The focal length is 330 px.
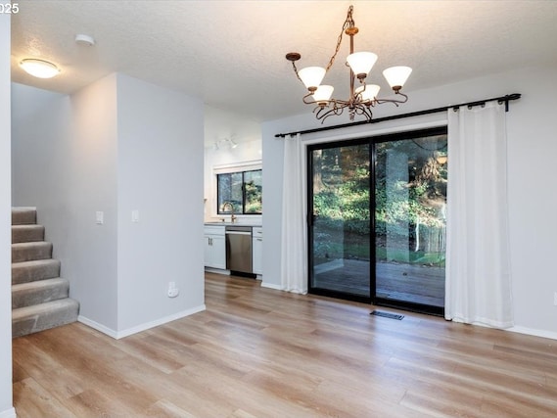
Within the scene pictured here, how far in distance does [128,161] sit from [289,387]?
244cm

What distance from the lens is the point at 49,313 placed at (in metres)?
3.38

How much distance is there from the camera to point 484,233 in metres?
3.21

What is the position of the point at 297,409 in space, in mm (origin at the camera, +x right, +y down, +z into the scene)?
(113, 1209, 2002)

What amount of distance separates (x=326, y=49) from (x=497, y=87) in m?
1.83

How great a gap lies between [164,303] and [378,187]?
2.78 meters

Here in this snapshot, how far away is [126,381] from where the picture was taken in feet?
7.76

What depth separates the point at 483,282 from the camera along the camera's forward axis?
10.5ft

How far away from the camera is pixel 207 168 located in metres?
7.32

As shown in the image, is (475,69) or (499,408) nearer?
(499,408)

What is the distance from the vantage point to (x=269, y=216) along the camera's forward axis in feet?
16.5

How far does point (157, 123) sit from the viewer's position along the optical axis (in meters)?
3.46

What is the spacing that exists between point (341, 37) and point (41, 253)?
3953 mm

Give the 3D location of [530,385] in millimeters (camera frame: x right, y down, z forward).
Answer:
(1713, 1199, 2221)

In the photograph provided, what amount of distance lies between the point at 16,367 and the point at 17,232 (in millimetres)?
1970

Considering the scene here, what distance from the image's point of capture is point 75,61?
2879 millimetres

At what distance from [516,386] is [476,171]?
192cm

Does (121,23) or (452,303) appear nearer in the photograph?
(121,23)

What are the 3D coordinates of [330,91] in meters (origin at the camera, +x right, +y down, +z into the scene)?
(0.37, -0.83, 2.34)

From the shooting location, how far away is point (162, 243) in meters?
3.54

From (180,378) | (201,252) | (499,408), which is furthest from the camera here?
(201,252)

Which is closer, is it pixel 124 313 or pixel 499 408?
pixel 499 408

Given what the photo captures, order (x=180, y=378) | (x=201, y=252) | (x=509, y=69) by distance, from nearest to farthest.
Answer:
(x=180, y=378)
(x=509, y=69)
(x=201, y=252)
